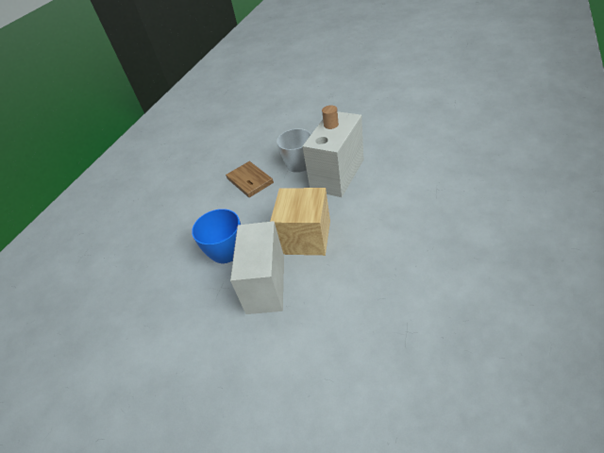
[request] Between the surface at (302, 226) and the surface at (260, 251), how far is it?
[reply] Roughly 6.1cm.
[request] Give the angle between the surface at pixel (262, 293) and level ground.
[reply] Roughly 90°.
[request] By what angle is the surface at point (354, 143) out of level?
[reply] Roughly 90°.
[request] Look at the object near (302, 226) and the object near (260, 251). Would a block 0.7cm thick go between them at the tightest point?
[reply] No.
